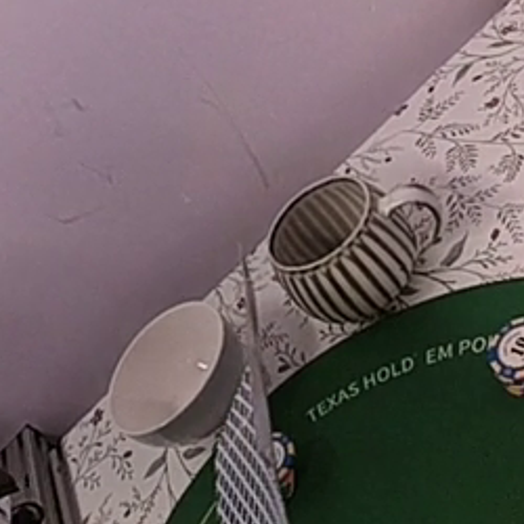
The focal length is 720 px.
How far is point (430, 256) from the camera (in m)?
0.52
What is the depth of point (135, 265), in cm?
70.6
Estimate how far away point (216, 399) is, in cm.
49.5
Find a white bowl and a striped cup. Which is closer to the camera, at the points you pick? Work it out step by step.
White bowl: pixel (189, 342), depth ≈ 56.5 cm
Striped cup: pixel (319, 267), depth ≈ 47.4 cm
Comparison: 47.4 < 56.5
Closer: striped cup
